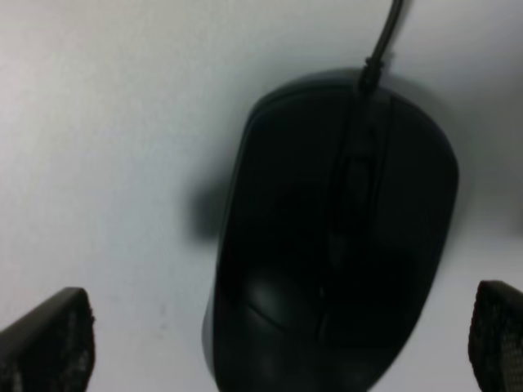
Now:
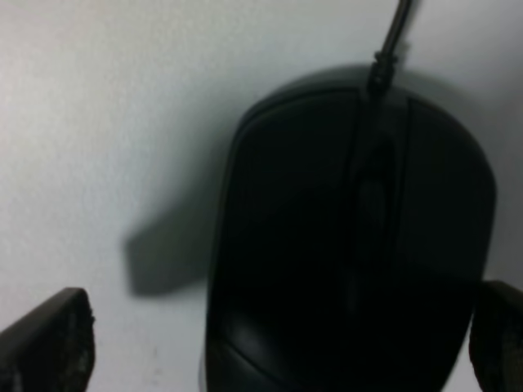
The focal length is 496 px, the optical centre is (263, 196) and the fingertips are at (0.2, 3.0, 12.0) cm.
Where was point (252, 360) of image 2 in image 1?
[256, 306]
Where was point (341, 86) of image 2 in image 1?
[339, 83]
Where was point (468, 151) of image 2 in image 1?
[438, 142]
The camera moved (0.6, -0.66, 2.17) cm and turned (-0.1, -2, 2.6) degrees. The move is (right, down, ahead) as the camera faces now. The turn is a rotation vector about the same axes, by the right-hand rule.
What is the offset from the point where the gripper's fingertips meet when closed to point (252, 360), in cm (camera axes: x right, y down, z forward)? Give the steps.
Same point in image 1: (256, 306)
Lens distortion: small
With the camera's turn undone = (256, 306) rotated by (0.1, 2, -2.6) degrees = (278, 305)
Disparity in y = 305 − 360 = -55 px
Pixels from centre = 305 − 196 = 109 px
Depth = (focal length × move down − pixels from centre × move ahead) / disparity = (496 × (-0.66) − 109 × 2.17) / (-55) = (-327.36 − 236.53) / (-55) = -563.89 / (-55) = 10.3 cm
Right of the camera = (x − centre x) × depth / focal length = (252 − 263) × 10.3 / 496 = -0.2 cm
Down from the camera = (y − centre y) × depth / focal length = (360 − 196) × 10.3 / 496 = 3.4 cm
From the fingertips = (right, down, depth) − fingertips = (-0.2, 3.4, 10.3) − (0.2, 3.0, 12.0) = (-0.4, 0.4, -1.7) cm
Between the fingers? yes
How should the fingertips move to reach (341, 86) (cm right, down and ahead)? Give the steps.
Same point in image 1: (339, 83)
Lens distortion: small
With the camera's turn undone = (339, 83) rotated by (0.1, 2, -2.6) degrees = (352, 78)
Disparity in x = 352 − 341 = 11 px
Pixels from centre = 352 − 263 = 89 px
Depth = (focal length × move right − pixels from centre × move ahead) / disparity = (496 × 0.6 − 89 × 2.17) / 11 = (297.6 − 193.13) / 11 = 104.47 / 11 = 9.5 cm
Right of the camera = (x − centre x) × depth / focal length = (341 − 263) × 9.5 / 496 = 1.5 cm
Down from the camera = (y − centre y) × depth / focal length = (86 − 196) × 9.5 / 496 = -2.1 cm
From the fingertips = (right, down, depth) − fingertips = (1.5, -2.1, 9.5) − (0.2, 3.0, 12.0) = (1.3, -5.1, -2.5) cm
Between the fingers? no
